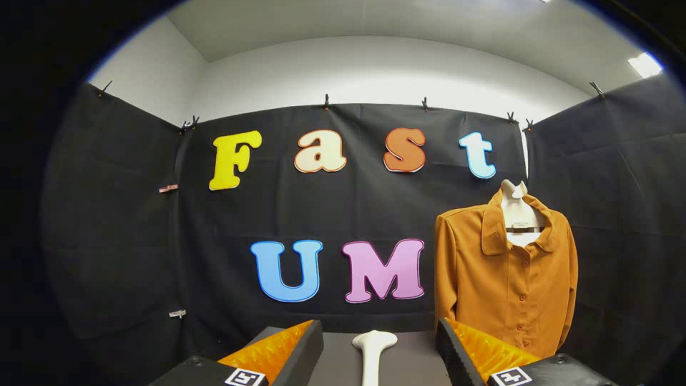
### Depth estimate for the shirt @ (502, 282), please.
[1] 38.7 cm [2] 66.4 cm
1

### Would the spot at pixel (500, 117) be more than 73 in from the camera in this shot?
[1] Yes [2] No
2

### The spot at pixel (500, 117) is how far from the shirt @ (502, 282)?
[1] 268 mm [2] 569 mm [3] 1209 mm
3

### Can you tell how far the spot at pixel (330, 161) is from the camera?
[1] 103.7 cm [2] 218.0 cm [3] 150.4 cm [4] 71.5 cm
1

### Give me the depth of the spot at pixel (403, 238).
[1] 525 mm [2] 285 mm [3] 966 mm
3

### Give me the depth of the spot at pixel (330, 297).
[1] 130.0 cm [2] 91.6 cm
2

